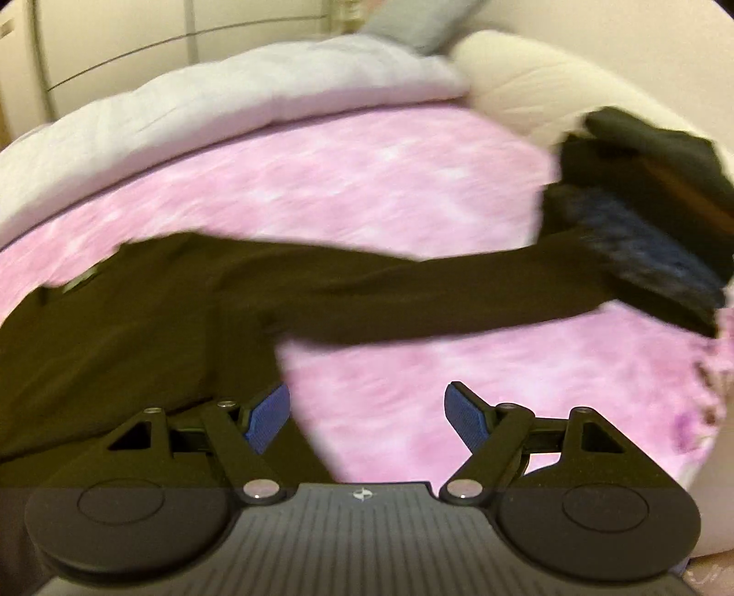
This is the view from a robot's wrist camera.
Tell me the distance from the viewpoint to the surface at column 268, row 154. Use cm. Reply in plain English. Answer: The camera is 58.5cm from the surface at column 268, row 154.
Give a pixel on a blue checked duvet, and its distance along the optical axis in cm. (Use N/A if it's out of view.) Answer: N/A
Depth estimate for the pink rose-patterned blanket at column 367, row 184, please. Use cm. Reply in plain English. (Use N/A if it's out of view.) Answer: I'd say 53.2cm.
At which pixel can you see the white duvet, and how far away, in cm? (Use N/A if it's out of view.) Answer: column 207, row 115, 56.2cm
